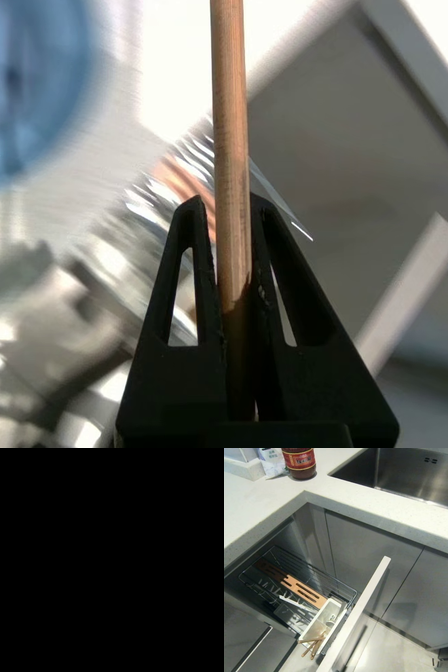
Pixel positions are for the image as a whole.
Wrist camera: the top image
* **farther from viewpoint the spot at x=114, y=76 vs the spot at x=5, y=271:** The spot at x=114, y=76.
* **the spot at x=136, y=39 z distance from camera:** 31.5 centimeters.
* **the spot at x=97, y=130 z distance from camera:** 29.5 centimeters.
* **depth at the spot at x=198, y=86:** 33.6 centimeters.
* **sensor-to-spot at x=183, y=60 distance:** 33.2 centimeters.
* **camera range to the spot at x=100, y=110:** 29.8 centimeters.
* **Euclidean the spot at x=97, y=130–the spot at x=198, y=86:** 8.8 centimeters.
